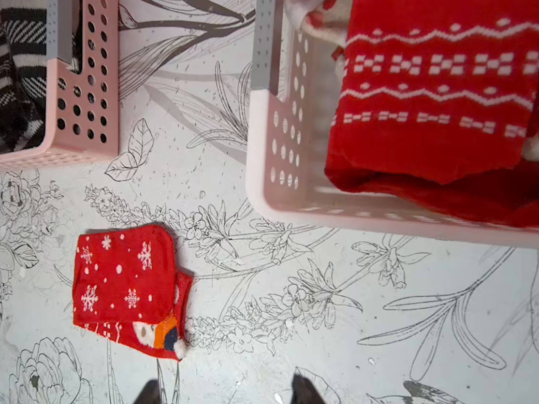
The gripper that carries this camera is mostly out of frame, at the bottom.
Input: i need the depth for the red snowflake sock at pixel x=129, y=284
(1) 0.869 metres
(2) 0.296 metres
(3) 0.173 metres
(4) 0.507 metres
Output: (2)
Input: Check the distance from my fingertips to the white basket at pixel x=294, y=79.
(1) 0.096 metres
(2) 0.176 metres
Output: (2)
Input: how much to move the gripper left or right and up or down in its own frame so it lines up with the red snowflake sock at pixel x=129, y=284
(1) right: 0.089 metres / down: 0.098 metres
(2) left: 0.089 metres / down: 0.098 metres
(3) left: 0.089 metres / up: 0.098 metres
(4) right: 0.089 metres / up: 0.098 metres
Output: (2)
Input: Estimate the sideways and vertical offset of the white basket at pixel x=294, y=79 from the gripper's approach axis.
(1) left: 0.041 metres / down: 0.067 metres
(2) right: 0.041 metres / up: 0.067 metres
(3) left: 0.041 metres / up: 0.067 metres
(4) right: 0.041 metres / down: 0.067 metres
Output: (2)
